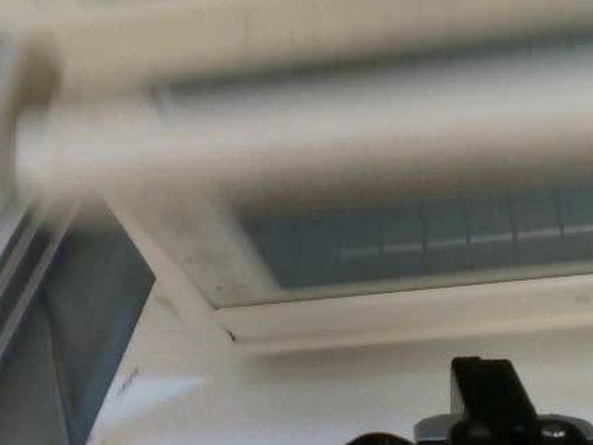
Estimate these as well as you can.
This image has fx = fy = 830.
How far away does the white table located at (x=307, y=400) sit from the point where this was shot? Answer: 455 mm
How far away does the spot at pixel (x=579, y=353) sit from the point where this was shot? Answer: 435 mm
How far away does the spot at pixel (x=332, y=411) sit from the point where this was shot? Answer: 447 mm
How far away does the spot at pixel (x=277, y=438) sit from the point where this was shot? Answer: 444 mm
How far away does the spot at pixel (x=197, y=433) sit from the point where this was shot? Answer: 458 mm
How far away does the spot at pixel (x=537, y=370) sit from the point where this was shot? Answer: 433 mm
